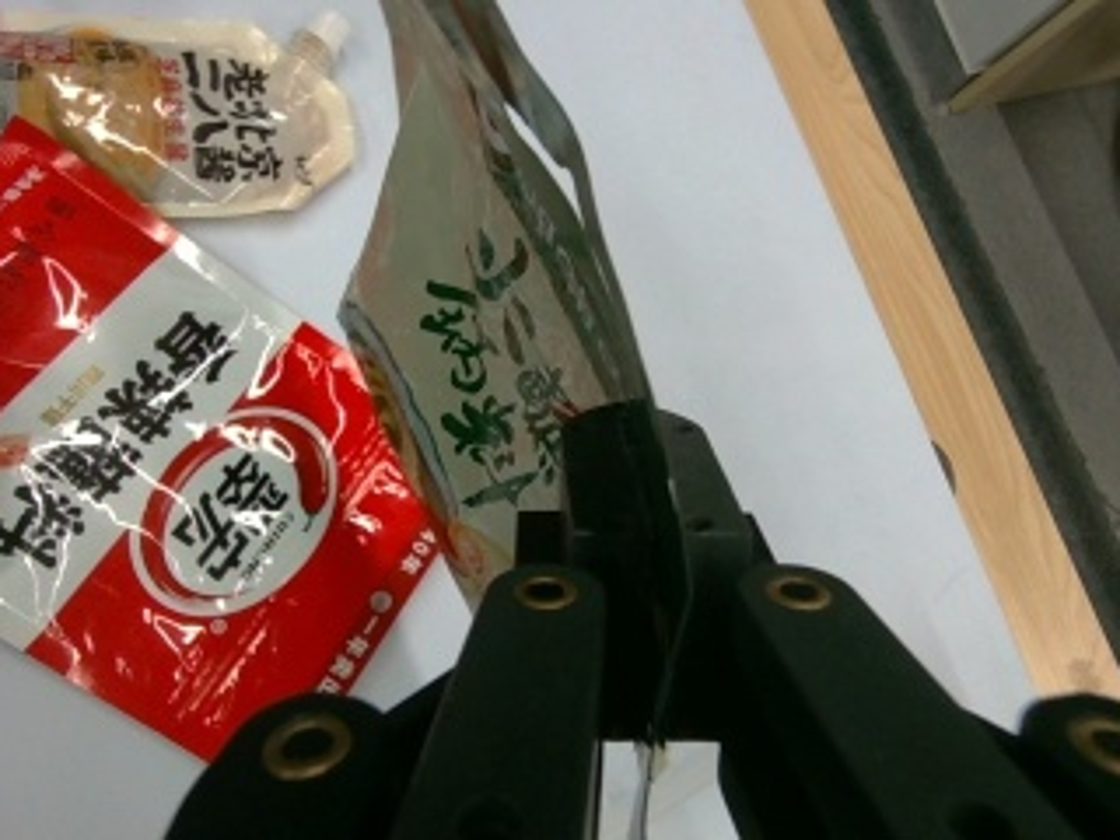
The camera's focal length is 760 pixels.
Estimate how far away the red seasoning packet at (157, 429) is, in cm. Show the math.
Physical size ≈ 15.3 cm
Edges: (6, 638), (257, 293)
Size in pixels = √((257 - 6)² + (638 - 293)²) = 427 px
Depth = focal length × physical size / size in pixels = 760 × 15.3 / 427 = 27.2 cm
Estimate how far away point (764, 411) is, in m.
0.388
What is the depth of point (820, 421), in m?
0.398
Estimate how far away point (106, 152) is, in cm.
29.6
